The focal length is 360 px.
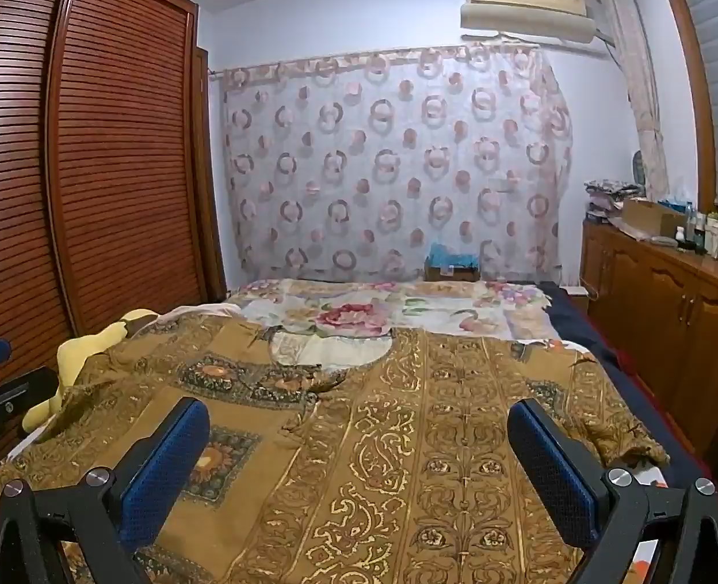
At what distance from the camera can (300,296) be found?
4.697 ft

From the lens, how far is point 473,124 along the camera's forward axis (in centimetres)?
183.4

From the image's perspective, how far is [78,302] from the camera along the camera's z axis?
745 millimetres

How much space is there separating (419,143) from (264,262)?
119.8 centimetres

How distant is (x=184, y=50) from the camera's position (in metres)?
1.04

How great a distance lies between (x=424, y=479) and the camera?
0.21 meters

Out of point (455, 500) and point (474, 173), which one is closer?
point (455, 500)

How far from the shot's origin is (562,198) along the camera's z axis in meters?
1.85

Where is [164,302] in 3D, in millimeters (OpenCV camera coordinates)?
(-670, 32, 1128)

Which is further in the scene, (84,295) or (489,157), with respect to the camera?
(489,157)

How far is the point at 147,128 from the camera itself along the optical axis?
95.9cm

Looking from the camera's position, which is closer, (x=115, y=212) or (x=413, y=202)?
(x=115, y=212)

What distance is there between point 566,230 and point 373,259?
1.18 m

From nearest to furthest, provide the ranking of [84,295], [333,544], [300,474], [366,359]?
[333,544] → [300,474] → [366,359] → [84,295]

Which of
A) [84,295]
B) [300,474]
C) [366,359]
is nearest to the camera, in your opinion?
[300,474]

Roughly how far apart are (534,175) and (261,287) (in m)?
1.58

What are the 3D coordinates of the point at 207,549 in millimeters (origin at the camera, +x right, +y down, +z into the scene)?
(-88, 148, 159)

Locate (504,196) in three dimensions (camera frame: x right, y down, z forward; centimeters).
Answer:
(82.6, -54.3, 190.5)

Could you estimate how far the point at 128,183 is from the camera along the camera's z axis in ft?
3.01

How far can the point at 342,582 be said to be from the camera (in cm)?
14.4

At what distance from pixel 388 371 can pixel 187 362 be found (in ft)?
0.72

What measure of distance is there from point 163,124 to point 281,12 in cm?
149.0

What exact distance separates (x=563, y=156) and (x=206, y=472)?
2.22 metres
